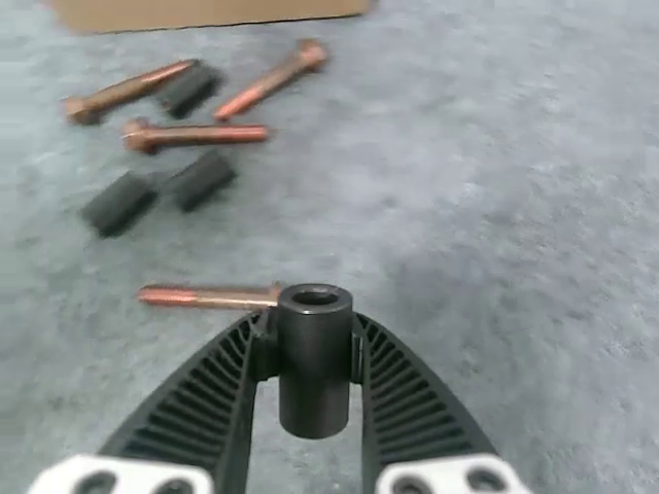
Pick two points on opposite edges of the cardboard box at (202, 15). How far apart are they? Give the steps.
Actual size ≈ 16.6 cm
Opposite edges: (60, 15), (345, 15)
Size in pixels = 345 - 60 = 285 px
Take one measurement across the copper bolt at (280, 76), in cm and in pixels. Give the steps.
Actual size ≈ 6.3 cm
Opposite edges: (237, 113), (320, 44)
Size in pixels = sqrt((320 - 237)^2 + (113 - 44)^2) = 108 px
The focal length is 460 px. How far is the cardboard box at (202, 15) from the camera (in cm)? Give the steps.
Distance from the camera = focal length * actual size / size in pixels = 460 * 16.6 / 285 = 26.8 cm
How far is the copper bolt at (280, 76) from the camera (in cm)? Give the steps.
Distance from the camera = focal length * actual size / size in pixels = 460 * 6.3 / 108 = 26.8 cm
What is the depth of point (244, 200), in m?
0.249
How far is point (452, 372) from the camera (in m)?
0.221
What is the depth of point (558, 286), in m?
0.237
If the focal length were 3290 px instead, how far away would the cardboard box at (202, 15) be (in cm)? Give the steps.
Distance from the camera = focal length * actual size / size in pixels = 3290 * 16.6 / 285 = 191.6 cm
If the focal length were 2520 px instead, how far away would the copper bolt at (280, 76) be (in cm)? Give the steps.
Distance from the camera = focal length * actual size / size in pixels = 2520 * 6.3 / 108 = 147.0 cm
